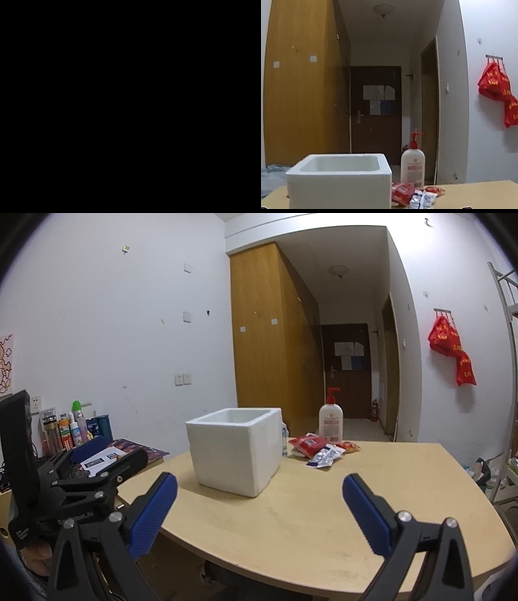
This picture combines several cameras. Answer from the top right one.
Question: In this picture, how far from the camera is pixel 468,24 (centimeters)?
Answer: 189.6cm

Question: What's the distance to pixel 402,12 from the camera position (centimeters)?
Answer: 307.6cm

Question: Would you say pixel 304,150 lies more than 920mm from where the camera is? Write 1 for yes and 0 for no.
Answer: 1

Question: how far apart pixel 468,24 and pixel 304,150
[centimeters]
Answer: 192.7cm

